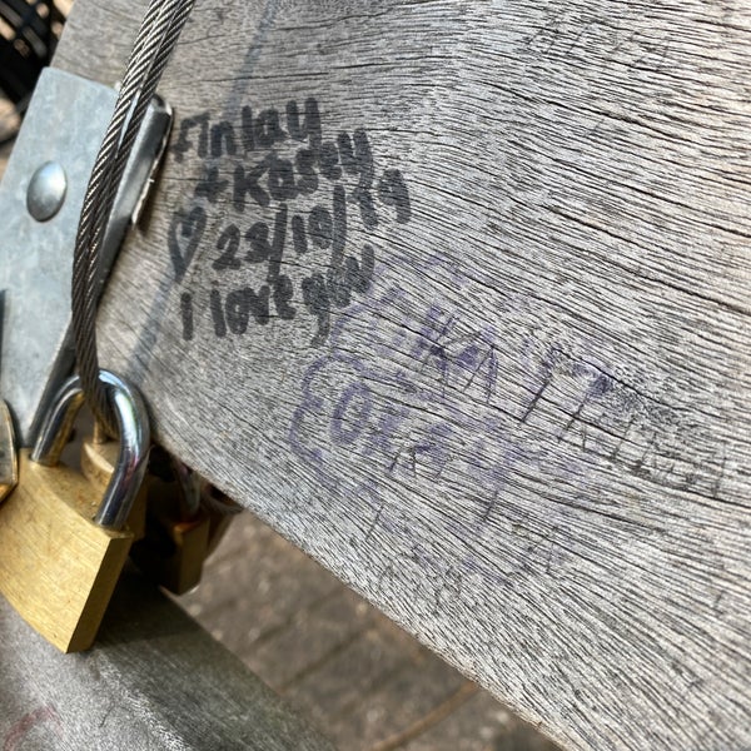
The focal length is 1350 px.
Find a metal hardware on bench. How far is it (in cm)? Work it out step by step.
Location: (46, 192)
Edge pixels: (38, 220), (55, 162)
Apparent span = √((55 - 38)² + (220 - 162)²) = 60 px
Physical span ≈ 1.6 cm
Depth = focal length · physical span / apparent span = 1350 · 1.6 / 60 = 36.0 cm
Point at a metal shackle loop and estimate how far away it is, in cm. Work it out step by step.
Location: (128, 442)
Edge pixels: (74, 376), (127, 518)
Apparent span = √((127 - 74)² + (518 - 376)²) = 152 px
Physical span ≈ 3.7 cm
Depth = focal length · physical span / apparent span = 1350 · 3.7 / 152 = 32.9 cm
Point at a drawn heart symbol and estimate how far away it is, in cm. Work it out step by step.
Location: (185, 235)
Edge pixels: (175, 280), (195, 207)
Apparent span = √((195 - 175)² + (280 - 207)²) = 76 px
Physical span ≈ 1.9 cm
Depth = focal length · physical span / apparent span = 1350 · 1.9 / 76 = 33.8 cm
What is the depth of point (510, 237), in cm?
27.7
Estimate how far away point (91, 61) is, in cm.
36.5
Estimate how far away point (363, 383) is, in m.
0.29
